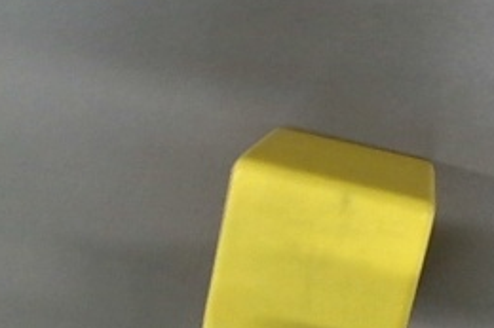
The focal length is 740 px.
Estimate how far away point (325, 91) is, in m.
0.220
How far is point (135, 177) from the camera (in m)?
0.229
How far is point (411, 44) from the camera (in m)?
0.216
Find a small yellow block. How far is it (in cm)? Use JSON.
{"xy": [327, 215], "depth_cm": 17.7}
